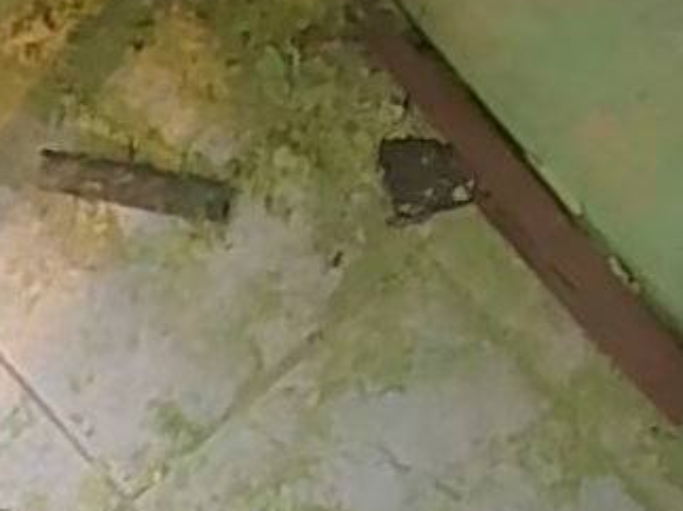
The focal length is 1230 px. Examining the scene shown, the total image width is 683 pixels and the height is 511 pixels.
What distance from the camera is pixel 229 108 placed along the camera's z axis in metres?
0.985

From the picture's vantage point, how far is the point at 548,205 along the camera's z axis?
0.966 meters

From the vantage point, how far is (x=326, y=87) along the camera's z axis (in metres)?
0.995

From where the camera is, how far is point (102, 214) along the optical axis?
962 mm

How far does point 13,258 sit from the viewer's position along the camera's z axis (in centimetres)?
95.4

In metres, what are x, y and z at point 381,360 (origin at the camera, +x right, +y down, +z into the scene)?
(0.031, 0.082, 0.957)

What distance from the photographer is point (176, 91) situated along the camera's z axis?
0.985 m

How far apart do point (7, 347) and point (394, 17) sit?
39.7 centimetres

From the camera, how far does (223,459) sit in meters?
0.939

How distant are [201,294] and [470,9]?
29.5 centimetres

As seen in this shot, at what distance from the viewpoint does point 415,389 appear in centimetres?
95.6

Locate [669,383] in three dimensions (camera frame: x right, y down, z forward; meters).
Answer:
(0.263, 0.103, 0.974)

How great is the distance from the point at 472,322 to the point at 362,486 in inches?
6.12

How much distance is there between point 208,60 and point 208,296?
18.9 centimetres

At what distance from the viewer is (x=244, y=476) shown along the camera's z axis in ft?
3.075

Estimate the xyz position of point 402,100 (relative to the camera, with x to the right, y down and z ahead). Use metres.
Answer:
(0.049, -0.124, 0.990)

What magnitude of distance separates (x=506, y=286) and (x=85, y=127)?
0.350 meters

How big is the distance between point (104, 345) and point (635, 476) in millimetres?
423
